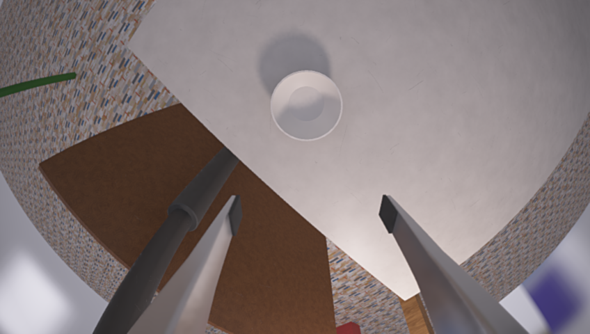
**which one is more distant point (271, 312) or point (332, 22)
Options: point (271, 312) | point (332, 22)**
point (271, 312)

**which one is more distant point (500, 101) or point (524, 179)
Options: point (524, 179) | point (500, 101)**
point (524, 179)

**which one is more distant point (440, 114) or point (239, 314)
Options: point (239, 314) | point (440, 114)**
point (239, 314)

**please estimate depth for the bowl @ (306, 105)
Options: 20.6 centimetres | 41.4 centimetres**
41.4 centimetres

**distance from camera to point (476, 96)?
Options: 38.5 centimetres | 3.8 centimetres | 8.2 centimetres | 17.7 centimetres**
38.5 centimetres

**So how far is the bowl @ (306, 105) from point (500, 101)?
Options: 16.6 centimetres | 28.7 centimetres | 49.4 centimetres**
49.4 centimetres

